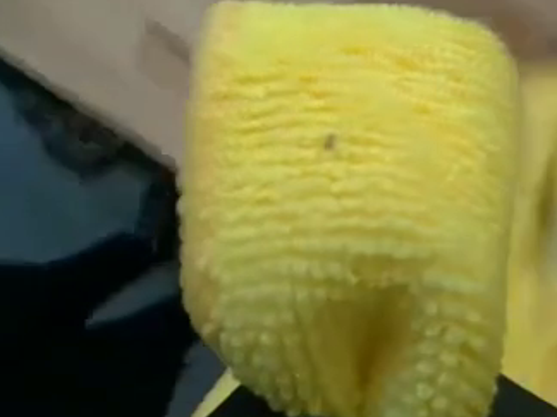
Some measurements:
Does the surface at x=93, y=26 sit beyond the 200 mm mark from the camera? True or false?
True
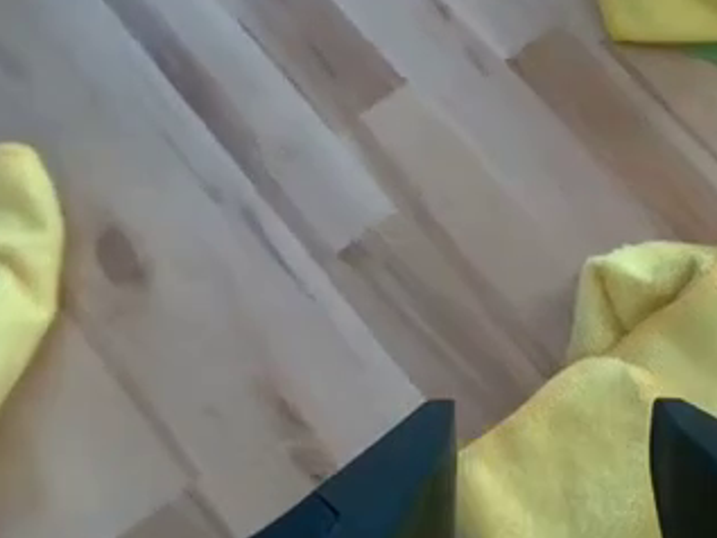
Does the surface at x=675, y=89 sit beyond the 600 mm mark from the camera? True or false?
False
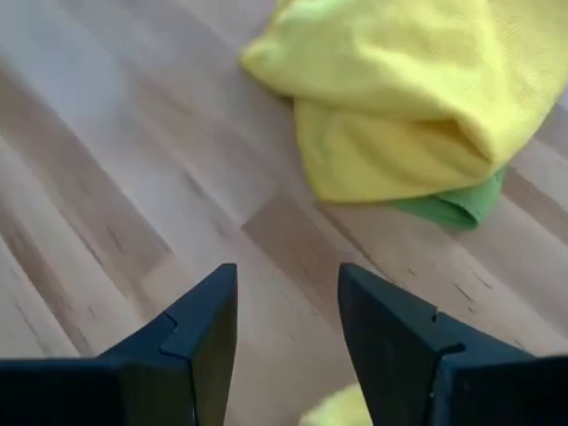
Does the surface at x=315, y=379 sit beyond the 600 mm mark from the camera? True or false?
False
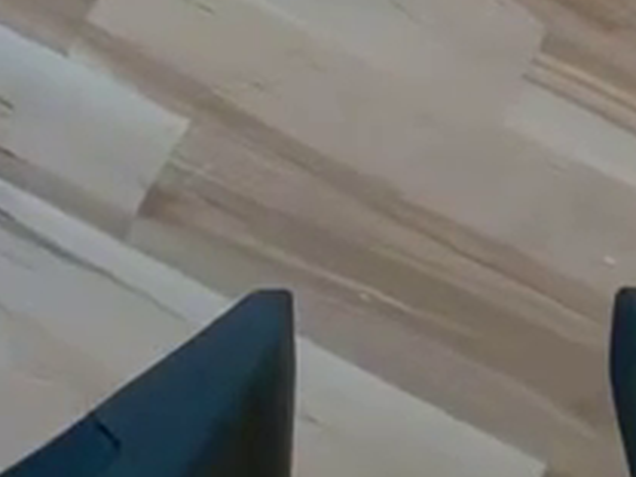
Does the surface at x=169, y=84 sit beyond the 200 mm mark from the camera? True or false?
True
